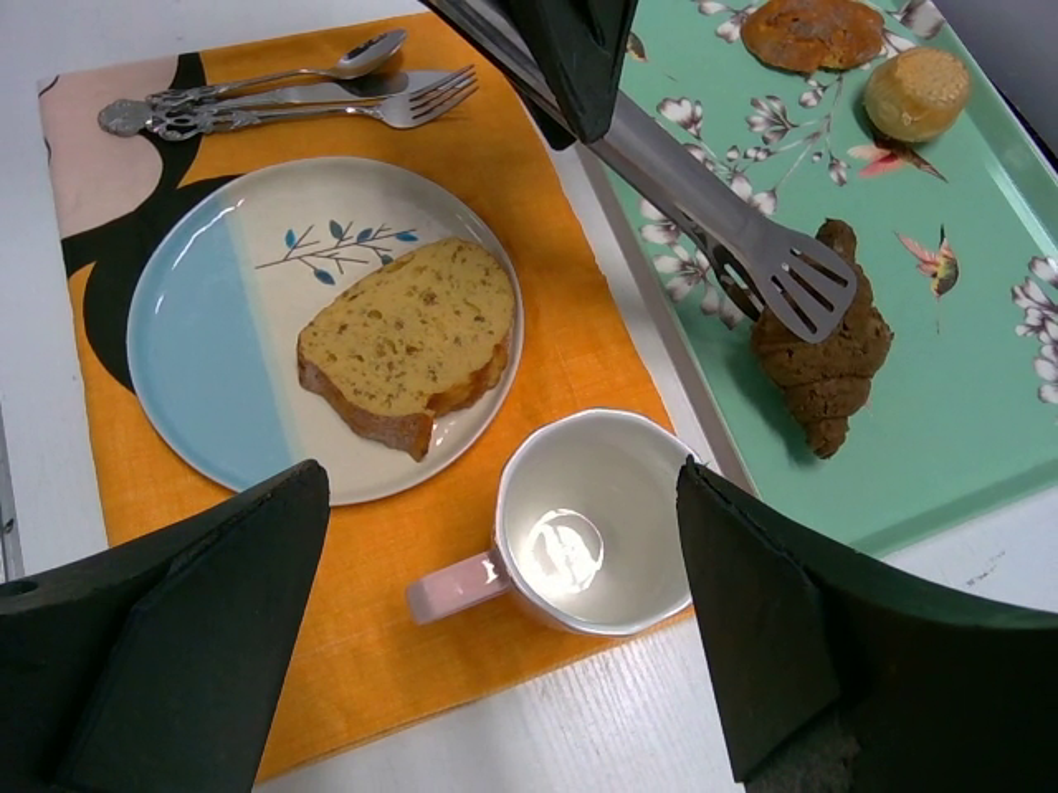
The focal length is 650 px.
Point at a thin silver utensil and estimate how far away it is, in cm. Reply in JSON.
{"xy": [405, 111], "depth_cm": 41.4}
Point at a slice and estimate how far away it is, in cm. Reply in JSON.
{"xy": [409, 346], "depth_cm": 33.0}
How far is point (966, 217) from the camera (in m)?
0.44
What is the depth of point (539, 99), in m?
0.27
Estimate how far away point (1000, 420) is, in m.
0.39
